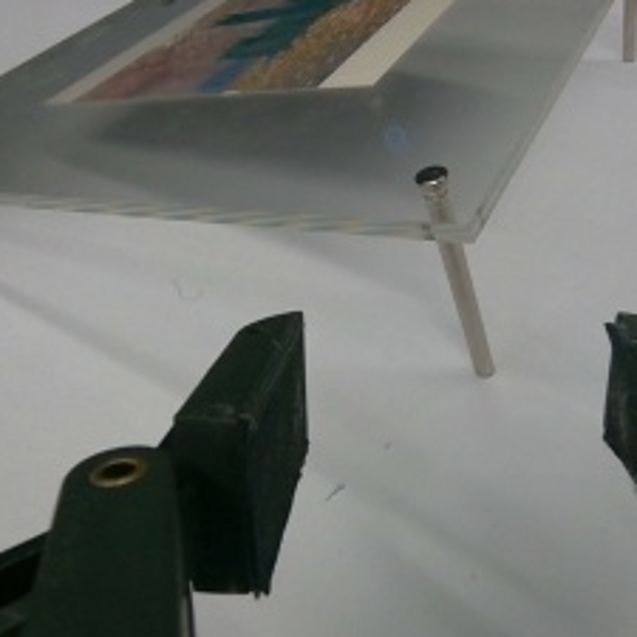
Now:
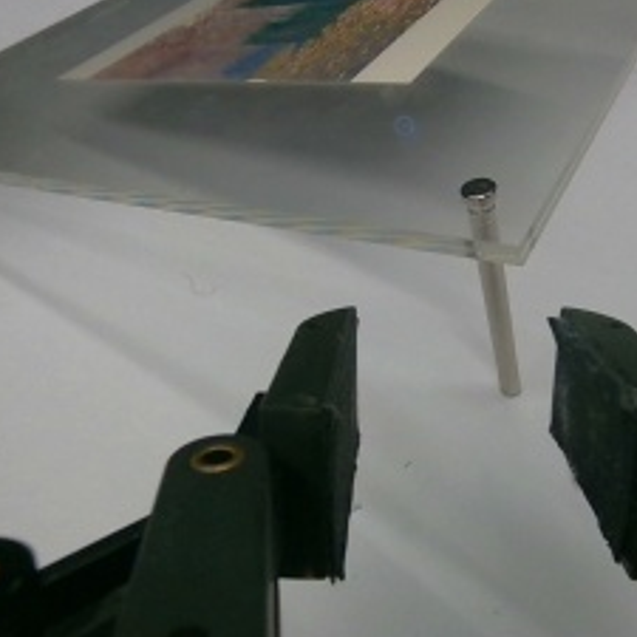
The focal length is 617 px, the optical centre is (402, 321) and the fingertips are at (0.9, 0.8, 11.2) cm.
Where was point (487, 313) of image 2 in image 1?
[453, 296]
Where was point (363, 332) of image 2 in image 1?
[327, 330]
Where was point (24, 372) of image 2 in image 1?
[19, 380]
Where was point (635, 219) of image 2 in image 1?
[601, 204]
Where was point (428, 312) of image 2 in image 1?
[402, 302]
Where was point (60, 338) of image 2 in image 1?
[53, 347]
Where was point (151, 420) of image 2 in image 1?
[143, 419]
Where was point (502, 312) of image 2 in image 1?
[467, 293]
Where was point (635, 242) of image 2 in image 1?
[601, 226]
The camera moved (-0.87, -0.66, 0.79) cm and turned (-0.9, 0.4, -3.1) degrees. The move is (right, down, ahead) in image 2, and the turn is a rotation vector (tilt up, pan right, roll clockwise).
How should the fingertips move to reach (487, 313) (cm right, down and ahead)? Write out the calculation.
Same point in image 1: (453, 296)
Lens distortion: small
Corrected for the turn = (453, 296) rotated by (0.9, -0.4, 3.1) degrees = (450, 289)
Disparity in x = 450 − 487 = -37 px
Pixels from centre = 450 − 402 = 48 px
Depth = (focal length × move right − pixels from centre × move ahead) / disparity = (617 × (-0.87) − 48 × 0.79) / (-37) = (-536.79 − 37.92) / (-37) = -574.71 / (-37) = 15.5 cm
Right of the camera = (x − centre x) × depth / focal length = (487 − 402) × 15.5 / 617 = 2.1 cm
Down from the camera = (y − centre y) × depth / focal length = (313 − 321) × 15.5 / 617 = -0.2 cm
From the fingertips = (right, down, depth) − fingertips = (2.1, -0.2, 15.5) − (0.9, 0.8, 11.2) = (1.2, -1.0, 4.3) cm
Between the fingers? no
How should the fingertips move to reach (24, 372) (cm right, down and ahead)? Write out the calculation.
Same point in image 1: (19, 380)
Lens distortion: small
Corrected for the turn = (19, 380) rotated by (0.9, -0.4, 3.1) degrees = (11, 350)
Disparity in y = 350 − 372 = -22 px
Pixels from centre = 350 − 321 = 29 px
Depth = (focal length × move down − pixels from centre × move ahead) / disparity = (617 × (-0.66) − 29 × 0.79) / (-22) = (-407.22 − 22.91) / (-22) = -430.13 / (-22) = 19.6 cm
Right of the camera ≈ -12.2 cm
Down from the camera ≈ 1.6 cm
From the fingertips = (right, down, depth) − fingertips = (-12.2, 1.6, 19.6) − (0.9, 0.8, 11.2) = (-13.1, 0.8, 8.4) cm
Between the fingers? no
